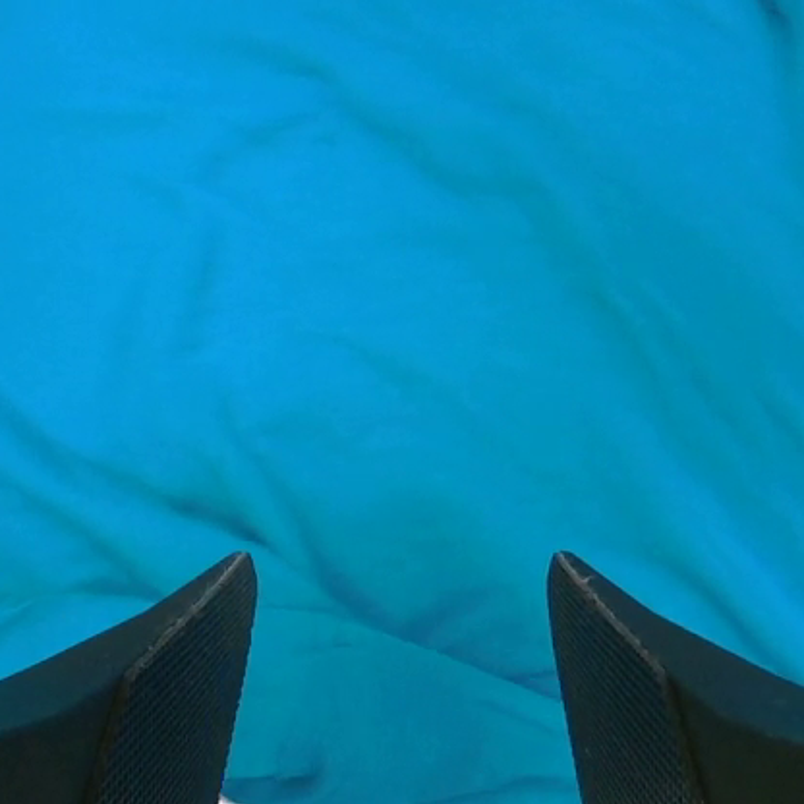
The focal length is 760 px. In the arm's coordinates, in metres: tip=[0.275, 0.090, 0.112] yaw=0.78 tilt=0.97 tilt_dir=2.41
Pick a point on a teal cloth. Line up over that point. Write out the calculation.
Teal cloth: at (399, 300)
Where the gripper would land: (430, 559)
Offset right in the picture ~ -0.010 m
Offset up in the picture ~ 0.085 m
Picture right, in the arm's axes = (cos(yaw), sin(yaw)) = (cos(0.78), sin(0.78)) = (0.711, 0.703)
Picture up, in the arm's axes = (-sin(yaw), cos(yaw)) = (-0.703, 0.711)
Move = offset right * picture right + offset up * picture up = -0.010 * (0.711, 0.703) + 0.085 * (-0.703, 0.711) = (-0.067, 0.053) m
Target = tip + move = (0.275, 0.090) + (-0.067, 0.053) = (0.208, 0.143) m
Distance to move = sqrt((-0.067)**2 + 0.053**2) = 0.085 m
Lined up to begin with (within 0.02 m)? 0.085 >= 0.02, so no
